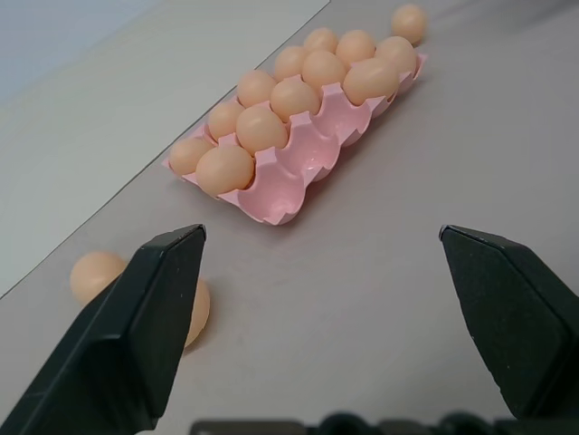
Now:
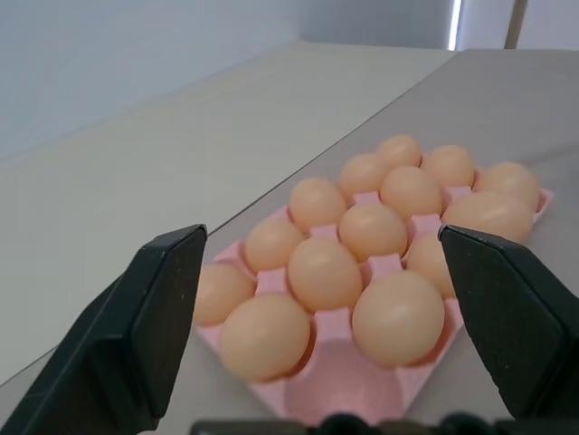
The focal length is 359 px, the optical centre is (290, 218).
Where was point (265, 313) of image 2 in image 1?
[221, 154]
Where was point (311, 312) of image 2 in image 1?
[252, 154]
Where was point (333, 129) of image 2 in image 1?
[280, 33]
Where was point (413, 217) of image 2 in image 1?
[322, 87]
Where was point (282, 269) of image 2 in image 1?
[233, 133]
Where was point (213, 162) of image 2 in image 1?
[182, 77]
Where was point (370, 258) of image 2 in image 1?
[290, 116]
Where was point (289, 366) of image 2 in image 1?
[241, 183]
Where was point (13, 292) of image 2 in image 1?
[53, 191]
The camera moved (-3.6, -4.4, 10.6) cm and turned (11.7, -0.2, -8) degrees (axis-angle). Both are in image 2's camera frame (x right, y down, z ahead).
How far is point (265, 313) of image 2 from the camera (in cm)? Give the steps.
Same point in image 1: (221, 154)
Lens distortion: small
With the camera's turn undone = (221, 154) rotated by (-11.7, 0.2, 8) degrees = (228, 219)
Parallax in y = 219 - 313 = -94 px
Pixels from centre = 219 - 218 = 1 px
Depth = (focal length * move down - pixels from centre * move ahead) / parallax = (359 * (-4.4) - 1 * 10.6) / (-94) = (-1579.6 - 10.6) / (-94) = -1590.2 / (-94) = 16.9 cm
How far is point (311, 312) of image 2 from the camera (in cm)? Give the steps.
Same point in image 1: (252, 154)
Lens distortion: small
With the camera's turn undone = (252, 154) rotated by (-11.7, 0.2, 8) degrees = (258, 223)
Parallax in y = 223 - 312 = -89 px
Pixels from centre = 223 - 218 = 5 px
Depth = (focal length * move down - pixels from centre * move ahead) / parallax = (359 * (-4.4) - 5 * 10.6) / (-89) = (-1579.6 - 53) / (-89) = -1632.6 / (-89) = 18.3 cm
